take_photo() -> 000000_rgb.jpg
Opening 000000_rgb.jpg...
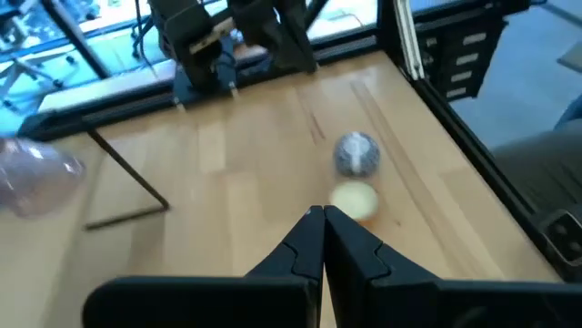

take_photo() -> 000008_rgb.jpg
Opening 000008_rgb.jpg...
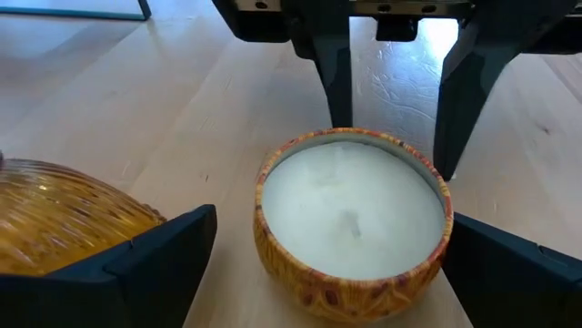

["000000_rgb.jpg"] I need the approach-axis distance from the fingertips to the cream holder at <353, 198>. 219 mm.
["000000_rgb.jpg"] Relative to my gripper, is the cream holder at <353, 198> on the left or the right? Right.
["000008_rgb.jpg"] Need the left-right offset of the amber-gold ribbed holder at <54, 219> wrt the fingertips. 76 mm left.
